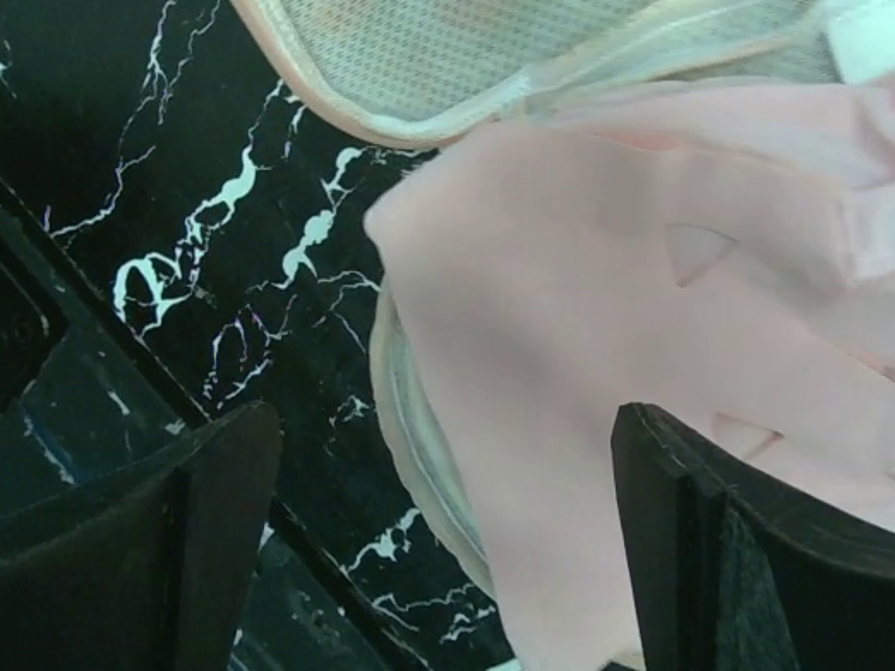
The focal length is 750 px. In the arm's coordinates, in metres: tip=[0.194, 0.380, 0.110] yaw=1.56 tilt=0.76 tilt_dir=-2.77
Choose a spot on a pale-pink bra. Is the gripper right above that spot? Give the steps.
Pale-pink bra: pixel (880, 272)
Spot straight below the gripper: (518, 361)
Error right in the image ≈ 0.085 m
Error up in the image ≈ 0.027 m
Image right, in the arm's axes = (cos(yaw), sin(yaw)) = (cos(1.56), sin(1.56)) = (0.011, 1.000)
Image up, in the arm's axes = (-sin(yaw), cos(yaw)) = (-1.000, 0.011)
Move = error right · image right + error up · image up = 0.085 · (0.011, 1.000) + 0.027 · (-1.000, 0.011) = (-0.026, 0.085) m
Target = tip + move = (0.194, 0.380) + (-0.026, 0.085) = (0.168, 0.465) m
Length of the move = √((-0.026)² + 0.085²) = 0.089 m
Lined up (within 0.02 m)? 0.089 ≥ 0.02, so no
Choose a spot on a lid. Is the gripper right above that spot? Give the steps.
Lid: pixel (431, 16)
Spot straight below the gripper: (518, 361)
Error right in the image ≈ -0.037 m
Error up in the image ≈ 0.098 m
Image right, in the arm's axes = (cos(yaw), sin(yaw)) = (cos(1.56), sin(1.56)) = (0.011, 1.000)
Image up, in the arm's axes = (-sin(yaw), cos(yaw)) = (-1.000, 0.011)
Move = error right · image right + error up · image up = -0.037 · (0.011, 1.000) + 0.098 · (-1.000, 0.011) = (-0.098, -0.036) m
Target = tip + move = (0.194, 0.380) + (-0.098, -0.036) = (0.096, 0.344) m
Length of the move = √((-0.098)² + (-0.036)²) = 0.104 m
Lined up (within 0.02 m)? 0.104 ≥ 0.02, so no
